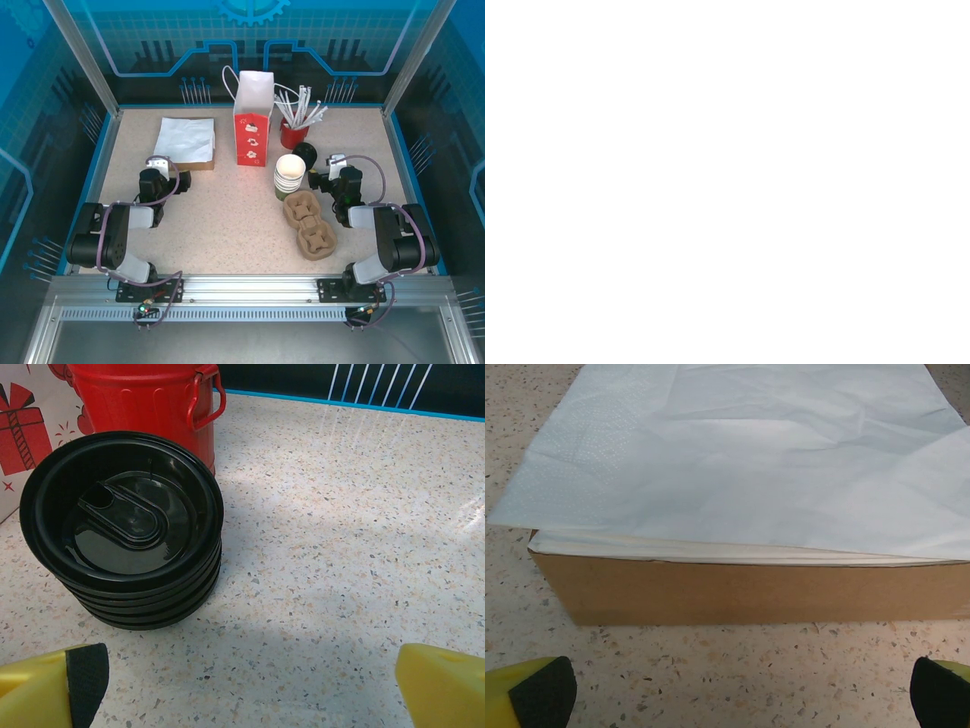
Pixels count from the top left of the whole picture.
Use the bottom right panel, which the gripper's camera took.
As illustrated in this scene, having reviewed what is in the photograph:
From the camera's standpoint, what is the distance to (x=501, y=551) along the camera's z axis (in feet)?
0.607

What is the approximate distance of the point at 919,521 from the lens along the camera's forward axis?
13.4cm

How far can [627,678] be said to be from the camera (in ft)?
0.496

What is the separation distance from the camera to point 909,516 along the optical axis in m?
0.135

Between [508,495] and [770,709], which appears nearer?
[508,495]

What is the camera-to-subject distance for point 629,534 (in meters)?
0.123

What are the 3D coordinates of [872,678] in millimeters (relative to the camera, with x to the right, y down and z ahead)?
(66, 61, 158)

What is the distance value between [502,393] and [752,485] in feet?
0.781

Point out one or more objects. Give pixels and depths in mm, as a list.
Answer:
- flat cardboard box (765, 590): 141 mm

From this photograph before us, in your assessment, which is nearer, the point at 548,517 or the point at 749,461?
the point at 548,517

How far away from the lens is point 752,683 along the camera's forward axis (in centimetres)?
15.3

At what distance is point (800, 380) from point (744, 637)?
0.467ft

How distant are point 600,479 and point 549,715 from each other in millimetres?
85

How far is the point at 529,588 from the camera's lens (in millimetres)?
173

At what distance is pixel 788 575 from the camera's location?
0.431 ft

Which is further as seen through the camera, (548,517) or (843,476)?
(843,476)

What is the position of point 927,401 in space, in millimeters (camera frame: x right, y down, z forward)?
(112, -81, 193)

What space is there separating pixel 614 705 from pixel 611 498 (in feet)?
0.277
